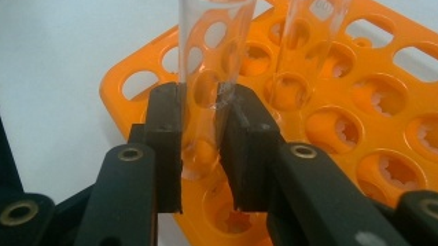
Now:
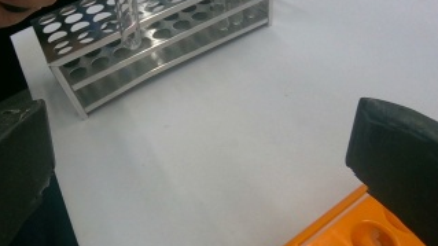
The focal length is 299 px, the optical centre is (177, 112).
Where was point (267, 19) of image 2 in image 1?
out of view
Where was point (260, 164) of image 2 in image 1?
[167, 13]
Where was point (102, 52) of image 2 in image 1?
out of view
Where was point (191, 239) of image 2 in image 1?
[93, 80]
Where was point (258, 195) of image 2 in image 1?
hidden
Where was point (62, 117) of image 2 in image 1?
out of view
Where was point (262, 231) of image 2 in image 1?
hidden
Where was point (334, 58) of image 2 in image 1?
out of view
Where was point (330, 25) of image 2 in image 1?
out of view
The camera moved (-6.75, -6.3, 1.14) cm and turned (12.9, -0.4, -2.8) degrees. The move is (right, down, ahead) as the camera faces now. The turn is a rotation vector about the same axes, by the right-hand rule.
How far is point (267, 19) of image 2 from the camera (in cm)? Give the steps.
Same point in image 1: out of view, so can't triangulate
Depth by eye ≈ 34.5 cm
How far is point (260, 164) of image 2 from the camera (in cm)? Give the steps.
Same point in image 1: (167, 13)
Lens distortion: small
With the camera's turn undone = (167, 13) rotated by (-12.9, 0.4, 2.8) degrees = (173, 83)
Shift in x = 173 − 260 = -87 px
Pixels from centre = 173 − 177 = -4 px
Depth = (focal length × move right − pixels from centre × move ahead) ÷ shift = (299 × (-6.75) − (-4) × 1.14) ÷ (-87) = (-2018.25 − (-4.56)) ÷ (-87) = -2013.69 ÷ (-87) = 23.1 cm
